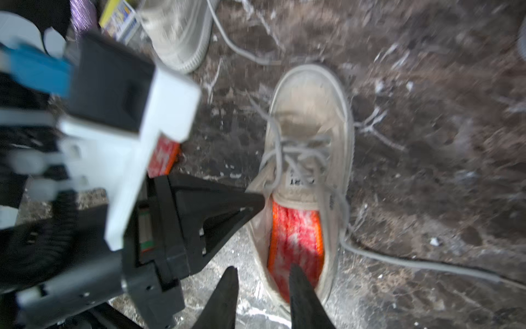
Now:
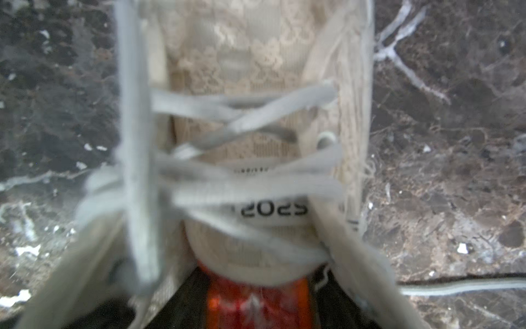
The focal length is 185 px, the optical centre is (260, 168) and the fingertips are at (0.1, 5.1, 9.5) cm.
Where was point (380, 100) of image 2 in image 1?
[366, 150]
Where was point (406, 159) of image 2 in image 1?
[385, 181]
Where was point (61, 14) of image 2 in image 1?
[229, 115]
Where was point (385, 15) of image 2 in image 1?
[367, 113]
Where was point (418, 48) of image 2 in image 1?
[385, 127]
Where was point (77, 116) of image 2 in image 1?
[225, 153]
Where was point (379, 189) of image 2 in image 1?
[370, 196]
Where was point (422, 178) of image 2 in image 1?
[397, 192]
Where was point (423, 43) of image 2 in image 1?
[387, 124]
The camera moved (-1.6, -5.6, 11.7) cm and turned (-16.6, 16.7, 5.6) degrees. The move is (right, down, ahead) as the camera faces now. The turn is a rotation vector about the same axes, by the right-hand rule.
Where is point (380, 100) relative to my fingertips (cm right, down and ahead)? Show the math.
In image 1: (366, 150)
Lens distortion: small
Without the rotation = (366, 150) rotated by (16.6, -16.7, -5.6) degrees = (303, 90)
Disparity in x = 303 − 380 = -77 px
Pixels from centre = 303 − 260 = 43 px
Depth = (focal length × move right − pixels from centre × move ahead) / disparity = (185 × (-1.6) − 43 × 11.7) / (-77) = (-296 − 503.1) / (-77) = -799.1 / (-77) = 10.4 cm
Right of the camera ≈ 6.8 cm
Down from the camera ≈ -3.6 cm
From the fingertips = (right, down, depth) − fingertips = (6.8, -3.6, 10.4) − (0.1, 5.1, 9.5) = (6.7, -8.7, 0.9) cm
If I closed now, would that point be between the fingertips? no
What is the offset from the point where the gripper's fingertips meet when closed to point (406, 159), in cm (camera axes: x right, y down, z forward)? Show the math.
In image 1: (385, 181)
Lens distortion: small
Without the rotation = (385, 181) rotated by (16.6, -16.7, -5.6) degrees = (318, 120)
Disparity in x = 318 − 406 = -88 px
Pixels from centre = 318 − 260 = 58 px
Depth = (focal length × move right − pixels from centre × move ahead) / disparity = (185 × (-1.6) − 58 × 11.7) / (-88) = (-296 − 678.6) / (-88) = -974.6 / (-88) = 11.1 cm
Right of the camera = (x − centre x) × depth / focal length = (406 − 260) × 11.1 / 185 = 8.8 cm
Down from the camera = (y − centre y) × depth / focal length = (159 − 168) × 11.1 / 185 = -0.5 cm
From the fingertips = (right, down, depth) − fingertips = (8.8, -0.5, 11.1) − (0.1, 5.1, 9.5) = (8.7, -5.6, 1.6) cm
If I closed now, would that point be between the fingertips? no
